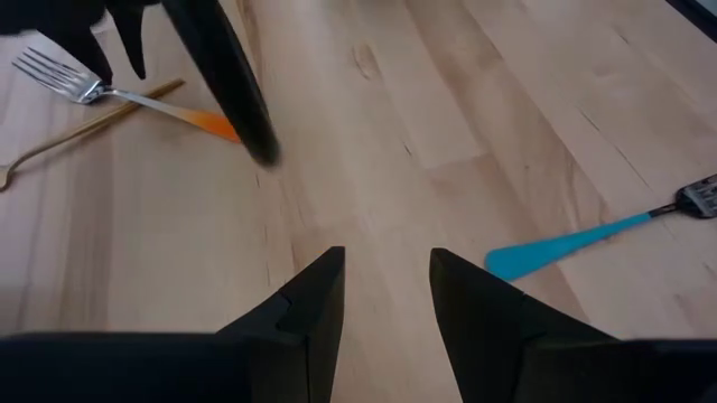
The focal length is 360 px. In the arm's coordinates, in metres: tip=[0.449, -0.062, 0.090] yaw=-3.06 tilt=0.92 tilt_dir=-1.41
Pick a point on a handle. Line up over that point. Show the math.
Handle: at (517, 261)
Spot straight below the gripper: (399, 338)
Offset right in the image ~ 0.066 m
Offset up in the image ~ 0.039 m
Image right, in the arm's axes = (cos(yaw), sin(yaw)) = (cos(-3.06), sin(-3.06)) = (-0.997, -0.082)
Image up, in the arm's axes = (-sin(yaw), cos(yaw)) = (0.082, -0.997)
Move = offset right * image right + offset up * image up = 0.066 * (-0.997, -0.082) + 0.039 * (0.082, -0.997) = (-0.063, -0.044) m
Goal = tip + move = (0.449, -0.062) + (-0.063, -0.044) = (0.386, -0.106) m
Distance to move = sqrt((-0.063)**2 + (-0.044)**2) = 0.077 m
Lined up already (within 0.02 m)? 0.077 >= 0.02, so no
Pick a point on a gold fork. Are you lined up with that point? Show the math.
Gold fork: at (98, 123)
Spot straight below the gripper: (399, 338)
Offset right in the image ~ -0.218 m
Offset up in the image ~ 0.154 m
Image right, in the arm's axes = (cos(yaw), sin(yaw)) = (cos(-3.06), sin(-3.06)) = (-0.997, -0.082)
Image up, in the arm's axes = (-sin(yaw), cos(yaw)) = (0.082, -0.997)
Move = offset right * image right + offset up * image up = -0.218 * (-0.997, -0.082) + 0.154 * (0.082, -0.997) = (0.230, -0.136) m
Goal = tip + move = (0.449, -0.062) + (0.230, -0.136) = (0.679, -0.198) m
Distance to move = sqrt(0.230**2 + (-0.136)**2) = 0.267 m
Lined up (within 0.02 m)? 0.267 >= 0.02, so no
